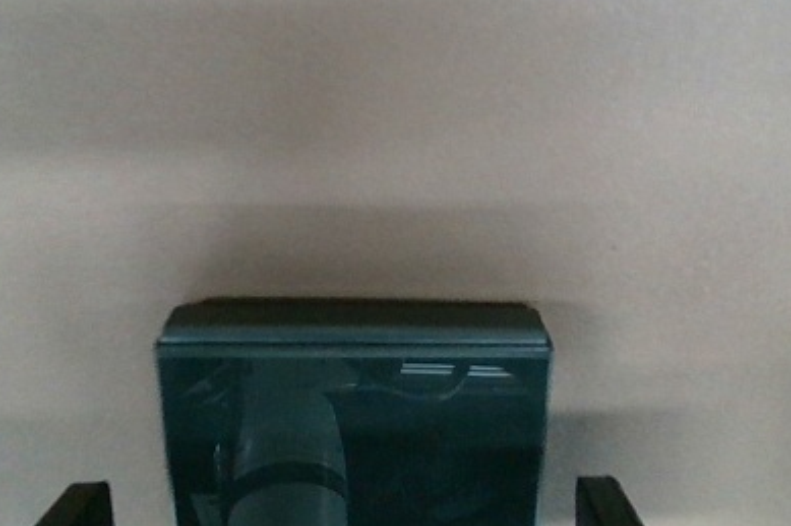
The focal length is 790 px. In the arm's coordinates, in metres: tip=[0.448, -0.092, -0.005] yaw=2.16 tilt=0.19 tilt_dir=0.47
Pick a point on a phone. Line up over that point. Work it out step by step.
Phone: pixel (348, 490)
Where the gripper would land: (345, 494)
Error right in the image ≈ 0.002 m
Error up in the image ≈ 0.012 m
Image right, in the arm's axes = (cos(yaw), sin(yaw)) = (cos(2.16), sin(2.16)) = (-0.556, 0.831)
Image up, in the arm's axes = (-sin(yaw), cos(yaw)) = (-0.831, -0.556)
Move = error right · image right + error up · image up = 0.002 · (-0.556, 0.831) + 0.012 · (-0.831, -0.556) = (-0.011, -0.005) m
Target = tip + move = (0.448, -0.092) + (-0.011, -0.005) = (0.437, -0.097) m
Distance to move = √((-0.011)² + (-0.005)²) = 0.012 m
Lined up to begin with (within 0.02 m)? 0.012 < 0.02, so yes
